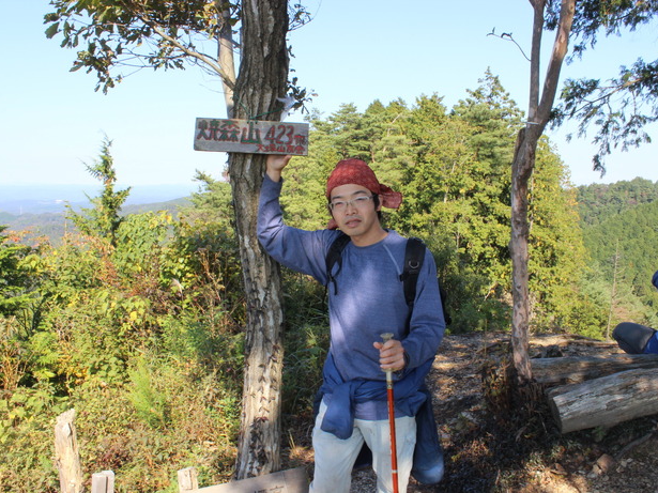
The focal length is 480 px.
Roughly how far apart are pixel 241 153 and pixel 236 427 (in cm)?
271

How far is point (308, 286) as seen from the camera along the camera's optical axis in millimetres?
6963

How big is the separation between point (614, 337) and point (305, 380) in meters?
3.29

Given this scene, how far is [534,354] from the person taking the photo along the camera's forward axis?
5656 mm

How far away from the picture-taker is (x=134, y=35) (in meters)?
3.66

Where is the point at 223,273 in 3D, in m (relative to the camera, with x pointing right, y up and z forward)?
(-1.38, -0.35, 6.18)

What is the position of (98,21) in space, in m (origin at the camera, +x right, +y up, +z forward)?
(-1.66, 1.63, 3.43)

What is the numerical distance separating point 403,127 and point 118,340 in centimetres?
3562

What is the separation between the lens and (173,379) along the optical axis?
4.61 m

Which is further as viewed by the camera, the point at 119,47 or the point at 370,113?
the point at 370,113

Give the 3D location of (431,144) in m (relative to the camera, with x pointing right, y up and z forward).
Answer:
(6.57, 6.50, 30.46)

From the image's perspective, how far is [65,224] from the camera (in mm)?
9187

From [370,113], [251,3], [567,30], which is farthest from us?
[370,113]

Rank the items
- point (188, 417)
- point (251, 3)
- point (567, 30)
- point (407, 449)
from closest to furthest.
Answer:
1. point (407, 449)
2. point (251, 3)
3. point (567, 30)
4. point (188, 417)

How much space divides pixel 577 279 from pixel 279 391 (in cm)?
2905

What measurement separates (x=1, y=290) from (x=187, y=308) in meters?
3.56

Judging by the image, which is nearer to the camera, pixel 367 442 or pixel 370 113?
pixel 367 442

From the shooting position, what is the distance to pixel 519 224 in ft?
12.5

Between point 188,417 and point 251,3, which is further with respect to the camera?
point 188,417

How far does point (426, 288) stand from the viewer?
212 cm

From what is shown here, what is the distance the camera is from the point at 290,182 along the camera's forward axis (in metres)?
36.4

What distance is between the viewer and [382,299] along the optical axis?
2.17 metres

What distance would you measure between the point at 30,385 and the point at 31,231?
6623 mm
